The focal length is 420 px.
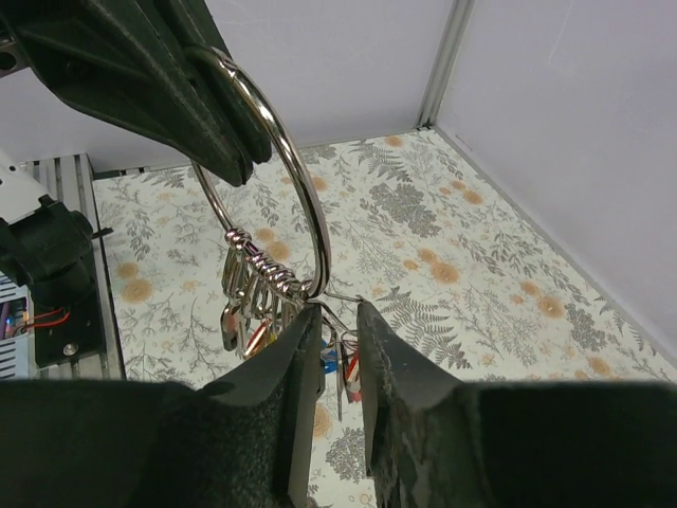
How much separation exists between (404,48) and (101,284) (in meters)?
0.710

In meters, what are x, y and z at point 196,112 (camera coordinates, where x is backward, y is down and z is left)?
(-0.119, -0.042, 0.042)

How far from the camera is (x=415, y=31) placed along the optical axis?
824 mm

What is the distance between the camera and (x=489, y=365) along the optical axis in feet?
1.830

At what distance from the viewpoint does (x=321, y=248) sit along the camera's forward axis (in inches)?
5.59

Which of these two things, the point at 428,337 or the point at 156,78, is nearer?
the point at 156,78

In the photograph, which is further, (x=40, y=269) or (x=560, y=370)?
(x=560, y=370)

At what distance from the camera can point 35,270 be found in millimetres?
417

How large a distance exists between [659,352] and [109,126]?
95.5 cm

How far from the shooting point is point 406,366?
8.7cm

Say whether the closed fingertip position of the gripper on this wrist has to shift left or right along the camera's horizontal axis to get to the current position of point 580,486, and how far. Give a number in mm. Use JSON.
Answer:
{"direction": "right", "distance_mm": 18}

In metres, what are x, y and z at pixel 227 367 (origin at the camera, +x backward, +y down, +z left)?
(-0.500, 0.132, 0.138)

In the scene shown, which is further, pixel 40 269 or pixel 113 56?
pixel 40 269

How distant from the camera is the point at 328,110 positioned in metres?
0.873

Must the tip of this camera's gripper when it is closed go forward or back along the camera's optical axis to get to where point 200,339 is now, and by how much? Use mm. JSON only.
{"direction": "forward", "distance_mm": 370}

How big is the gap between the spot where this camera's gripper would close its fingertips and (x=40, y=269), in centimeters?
41.3

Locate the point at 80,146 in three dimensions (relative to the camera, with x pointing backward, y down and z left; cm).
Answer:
(-70.9, -19.4, 45.2)

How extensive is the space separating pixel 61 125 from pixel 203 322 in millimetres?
433

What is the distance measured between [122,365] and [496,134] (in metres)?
0.772

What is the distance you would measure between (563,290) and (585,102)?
0.305 metres

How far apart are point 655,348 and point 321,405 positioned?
520mm

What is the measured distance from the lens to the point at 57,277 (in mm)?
469

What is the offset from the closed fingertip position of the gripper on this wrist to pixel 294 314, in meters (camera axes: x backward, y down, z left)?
(-0.012, 0.003, 0.018)

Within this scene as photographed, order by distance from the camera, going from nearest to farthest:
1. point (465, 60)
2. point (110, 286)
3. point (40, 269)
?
point (40, 269), point (110, 286), point (465, 60)

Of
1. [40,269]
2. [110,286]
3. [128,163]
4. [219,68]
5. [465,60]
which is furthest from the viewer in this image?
[465,60]

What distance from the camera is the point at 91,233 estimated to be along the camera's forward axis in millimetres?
469

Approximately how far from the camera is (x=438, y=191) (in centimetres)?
79.9
